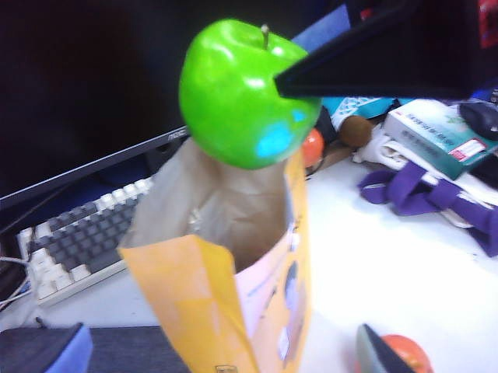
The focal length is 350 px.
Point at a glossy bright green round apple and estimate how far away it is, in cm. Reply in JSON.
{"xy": [241, 93], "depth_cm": 17.2}
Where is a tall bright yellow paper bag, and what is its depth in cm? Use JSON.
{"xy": [210, 311], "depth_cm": 25.4}
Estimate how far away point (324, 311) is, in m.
0.47
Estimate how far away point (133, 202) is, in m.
0.58
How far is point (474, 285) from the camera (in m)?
0.48
